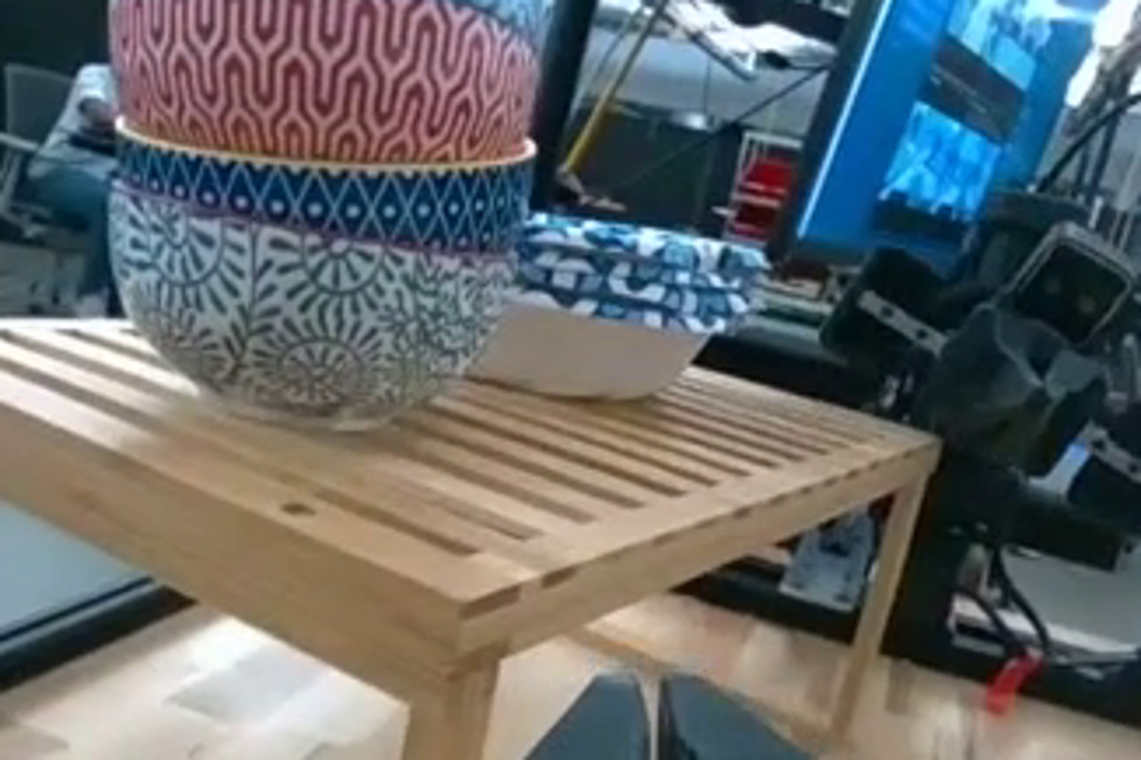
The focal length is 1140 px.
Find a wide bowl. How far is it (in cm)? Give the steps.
Location: (295, 61)
Endpoints: (113, 48), (532, 76)
Apparent size = √((532 - 113)² + (76 - 48)²) = 420 px
Real size ≈ 10.8 cm
Distance = focal length · real size / apparent size = 1140 · 10.8 / 420 = 29.3 cm
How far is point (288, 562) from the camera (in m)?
0.248
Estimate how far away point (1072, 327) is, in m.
0.566
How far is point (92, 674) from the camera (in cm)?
50.5
